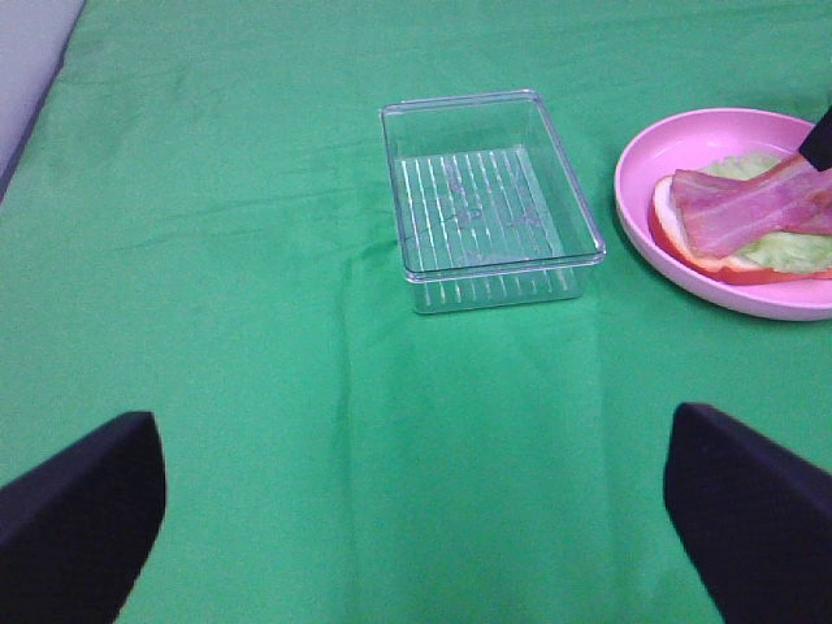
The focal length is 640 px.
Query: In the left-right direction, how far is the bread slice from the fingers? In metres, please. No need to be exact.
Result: Right: 0.22 meters
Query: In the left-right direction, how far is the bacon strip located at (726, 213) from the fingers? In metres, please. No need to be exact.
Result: Right: 0.23 meters
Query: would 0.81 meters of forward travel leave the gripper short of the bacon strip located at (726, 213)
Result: No
